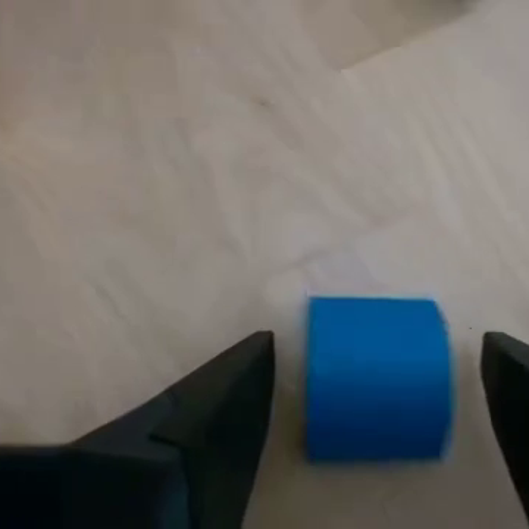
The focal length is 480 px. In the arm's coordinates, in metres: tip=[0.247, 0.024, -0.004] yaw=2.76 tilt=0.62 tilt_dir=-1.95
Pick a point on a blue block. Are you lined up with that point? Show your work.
Blue block: pixel (375, 373)
Where the gripper would land if it went straight down: (378, 347)
Offset right in the picture: about -0.002 m
Offset up in the picture: about -0.006 m
Picture right, in the arm's axes = (cos(yaw), sin(yaw)) = (cos(2.76), sin(2.76)) = (-0.928, 0.372)
Picture up, in the arm's axes = (-sin(yaw), cos(yaw)) = (-0.372, -0.928)
Move = offset right * picture right + offset up * picture up = -0.002 * (-0.928, 0.372) + (-0.006) * (-0.372, -0.928) = (0.004, 0.005) m
New position = tip + move = (0.247, 0.024) + (0.004, 0.005) = (0.251, 0.029) m
Length of the move = sqrt(0.004^2 + 0.005^2) = 0.006 m
Lined up (within 0.02 m)? 0.006 < 0.02, so yes
